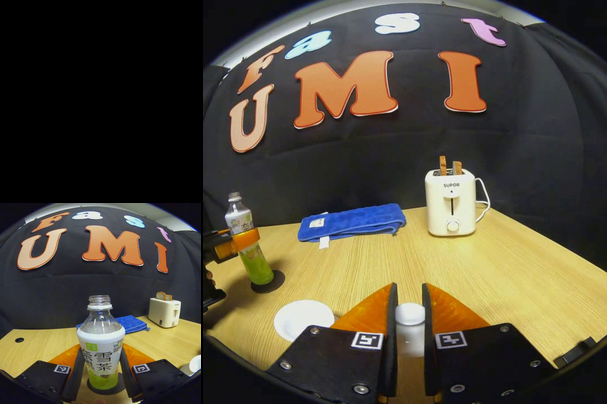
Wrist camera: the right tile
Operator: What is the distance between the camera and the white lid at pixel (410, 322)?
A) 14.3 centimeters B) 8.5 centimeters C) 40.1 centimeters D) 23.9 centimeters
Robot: B) 8.5 centimeters
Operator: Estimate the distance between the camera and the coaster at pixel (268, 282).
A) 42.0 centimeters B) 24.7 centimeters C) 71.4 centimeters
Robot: B) 24.7 centimeters
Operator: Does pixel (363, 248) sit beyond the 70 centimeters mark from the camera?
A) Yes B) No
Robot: B) No
